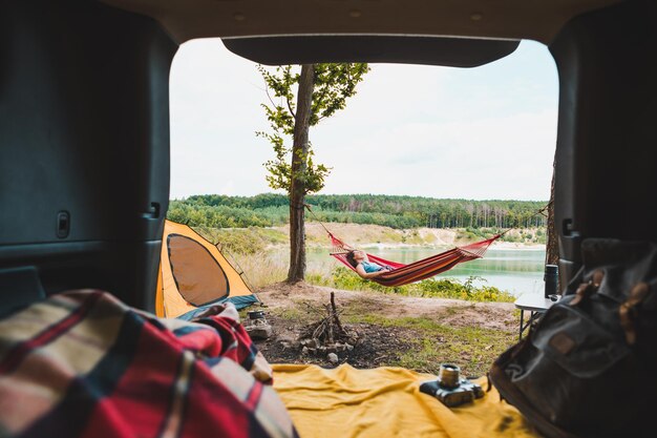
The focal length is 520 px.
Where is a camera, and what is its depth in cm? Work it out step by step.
Position in the image: (451, 387)
Edges: (422, 383), (483, 394)
Size in pixels = √((483 − 422)² + (394 − 383)²) = 62 px
Real size ≈ 13.5 cm
Depth = focal length × real size / size in pixels = 520 × 13.5 / 62 = 113.2 cm
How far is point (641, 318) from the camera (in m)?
0.921
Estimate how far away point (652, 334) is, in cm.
91.2
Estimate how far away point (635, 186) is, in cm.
107.4
